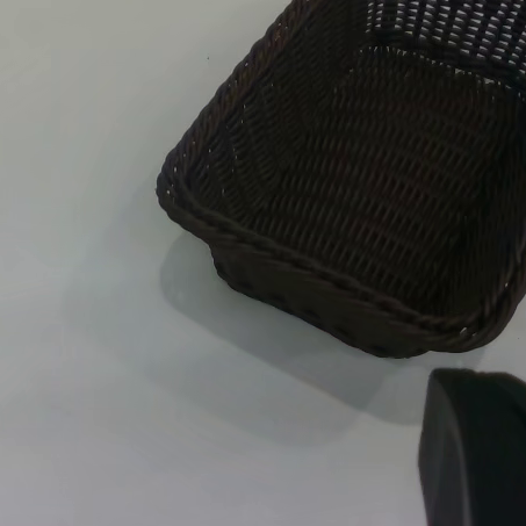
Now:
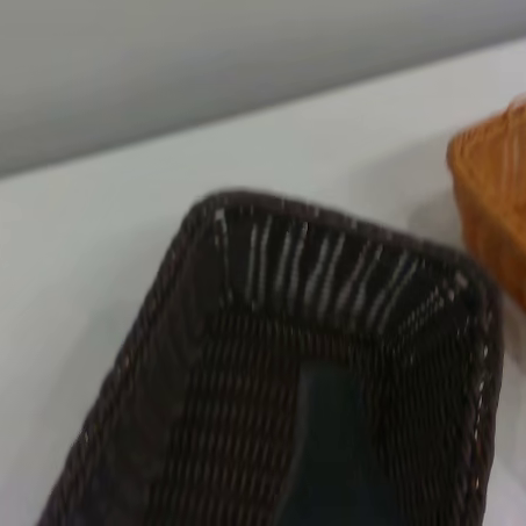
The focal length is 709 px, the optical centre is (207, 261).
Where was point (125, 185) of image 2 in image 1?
out of view
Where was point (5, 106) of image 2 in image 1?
out of view
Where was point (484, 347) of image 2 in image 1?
out of view
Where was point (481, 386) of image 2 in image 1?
out of view
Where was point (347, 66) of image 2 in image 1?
out of view
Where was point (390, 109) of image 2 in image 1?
out of view
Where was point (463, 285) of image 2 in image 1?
out of view
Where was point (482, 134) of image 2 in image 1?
out of view
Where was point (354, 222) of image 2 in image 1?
out of view
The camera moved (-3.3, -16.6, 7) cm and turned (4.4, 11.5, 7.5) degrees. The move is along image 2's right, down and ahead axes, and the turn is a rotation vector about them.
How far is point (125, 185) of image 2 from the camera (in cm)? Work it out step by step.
In image 1: out of view, so can't triangulate
Depth by eye ≈ 64.4 cm
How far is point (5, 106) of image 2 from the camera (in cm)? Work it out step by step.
In image 1: out of view, so can't triangulate
Depth by eye ≈ 66.2 cm
